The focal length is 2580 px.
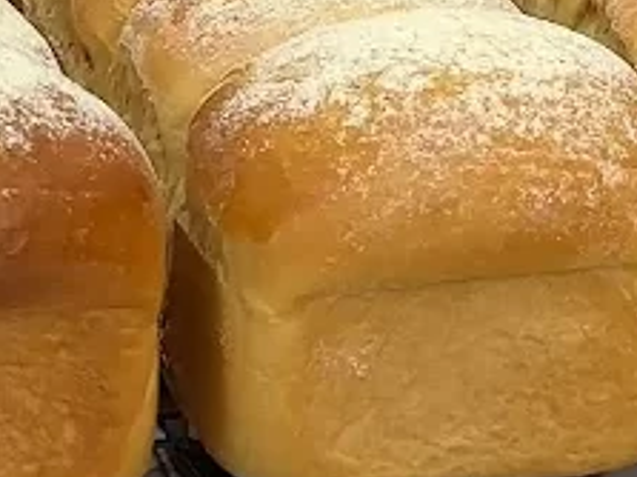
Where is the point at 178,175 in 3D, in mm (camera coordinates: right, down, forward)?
(-47, -21, 868)

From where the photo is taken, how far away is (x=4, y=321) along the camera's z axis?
0.76m

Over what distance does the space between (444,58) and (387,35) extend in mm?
24

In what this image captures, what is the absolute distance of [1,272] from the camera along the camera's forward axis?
751mm

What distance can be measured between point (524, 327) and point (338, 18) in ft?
0.45

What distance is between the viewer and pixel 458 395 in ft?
2.66

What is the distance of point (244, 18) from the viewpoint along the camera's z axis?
0.89 m

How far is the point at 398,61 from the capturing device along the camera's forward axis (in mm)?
814

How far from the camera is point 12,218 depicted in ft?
2.47

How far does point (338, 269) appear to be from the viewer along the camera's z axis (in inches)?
30.6

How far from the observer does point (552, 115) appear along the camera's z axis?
0.81m

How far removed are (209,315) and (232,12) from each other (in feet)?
0.42

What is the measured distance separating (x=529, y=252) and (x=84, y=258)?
0.14 m

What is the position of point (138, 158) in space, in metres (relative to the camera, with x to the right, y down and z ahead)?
(-0.06, -0.02, 0.79)

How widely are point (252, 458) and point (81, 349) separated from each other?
68 mm

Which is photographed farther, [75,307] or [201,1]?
[201,1]

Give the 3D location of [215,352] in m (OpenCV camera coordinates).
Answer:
(-0.03, 0.04, 0.82)

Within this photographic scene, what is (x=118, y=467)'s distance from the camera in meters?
0.78

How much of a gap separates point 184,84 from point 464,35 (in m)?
0.11
